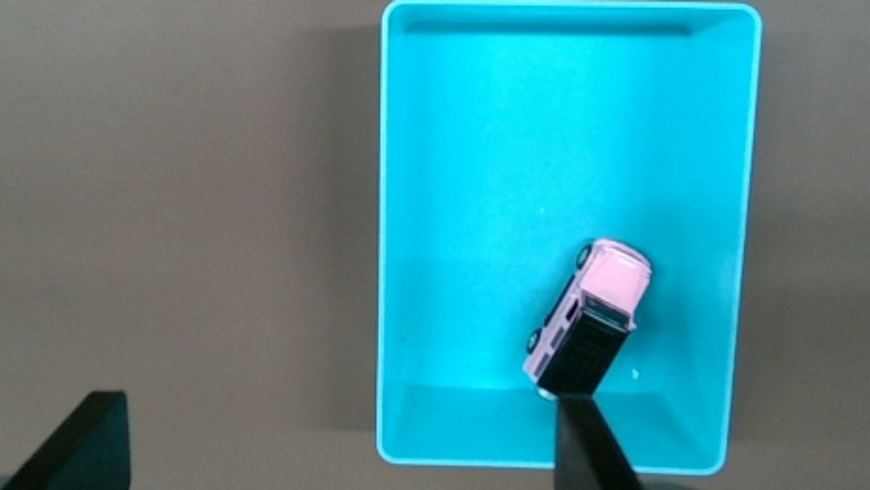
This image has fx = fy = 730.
Does the turquoise bin at (550, 125) lie left or right of the jaws? Right
Guess how far the turquoise bin at (550, 125) is from the lens. Give it in millimeters. Don't use digits. Five hundred seventy-one millimetres
In the camera's picture, would you move the gripper up or down to point at the turquoise bin at (550, 125)? Up
